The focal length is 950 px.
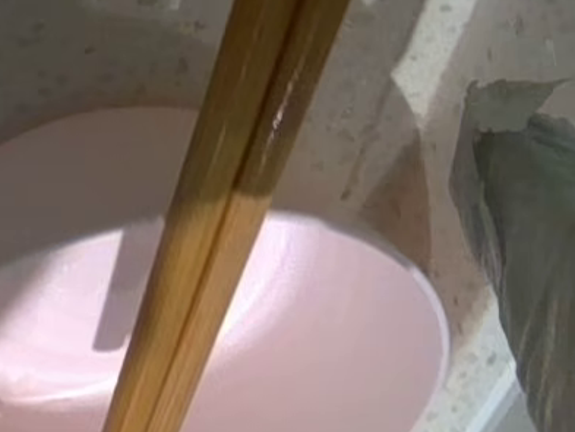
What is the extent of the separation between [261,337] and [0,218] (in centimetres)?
9.0

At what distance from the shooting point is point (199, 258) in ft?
0.50

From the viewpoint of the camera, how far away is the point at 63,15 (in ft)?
0.57

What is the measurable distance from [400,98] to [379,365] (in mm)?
58

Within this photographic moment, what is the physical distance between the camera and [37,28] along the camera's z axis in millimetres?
173

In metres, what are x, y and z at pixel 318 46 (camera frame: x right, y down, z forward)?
(0.003, -0.022, 0.128)

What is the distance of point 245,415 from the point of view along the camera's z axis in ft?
0.77

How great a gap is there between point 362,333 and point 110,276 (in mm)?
57

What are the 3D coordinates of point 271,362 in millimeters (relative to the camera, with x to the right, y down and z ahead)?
(-5, 35, 234)

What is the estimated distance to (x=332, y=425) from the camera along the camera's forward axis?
0.743 ft

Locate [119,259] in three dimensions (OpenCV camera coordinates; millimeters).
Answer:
(-39, 10, 215)

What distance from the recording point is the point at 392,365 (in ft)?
0.70

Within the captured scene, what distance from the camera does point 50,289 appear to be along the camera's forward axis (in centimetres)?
21.7

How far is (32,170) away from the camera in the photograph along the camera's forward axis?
0.17 meters

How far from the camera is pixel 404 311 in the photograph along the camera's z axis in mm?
202
